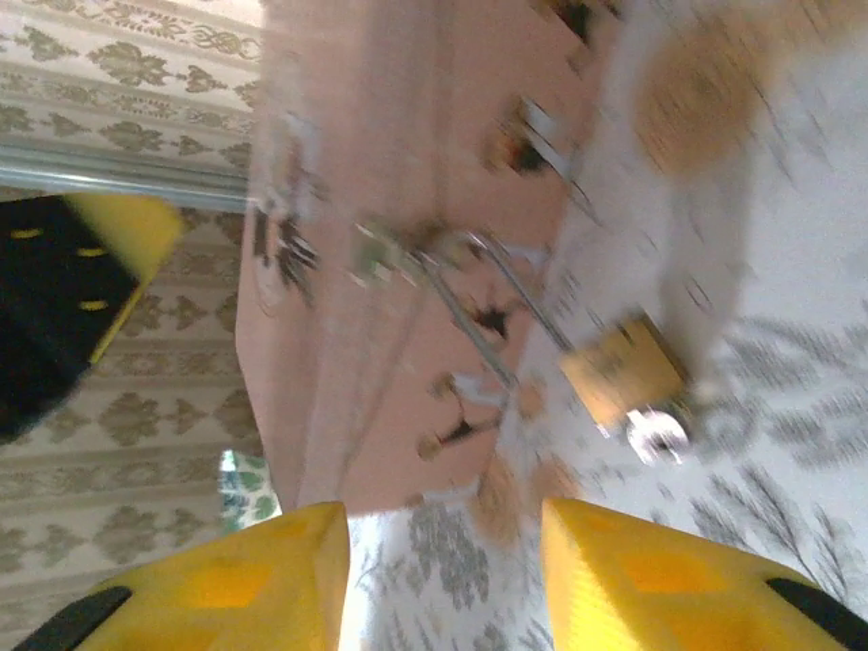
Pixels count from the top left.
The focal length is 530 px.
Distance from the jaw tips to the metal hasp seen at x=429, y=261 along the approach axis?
Estimated 100 millimeters.
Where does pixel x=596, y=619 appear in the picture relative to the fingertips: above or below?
In the picture, pixel x=596, y=619 is below the fingertips.
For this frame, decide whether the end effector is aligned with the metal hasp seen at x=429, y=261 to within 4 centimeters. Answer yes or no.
Yes
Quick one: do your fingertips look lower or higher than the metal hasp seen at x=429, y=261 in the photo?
In the photo, the fingertips appear lower than the metal hasp seen at x=429, y=261.
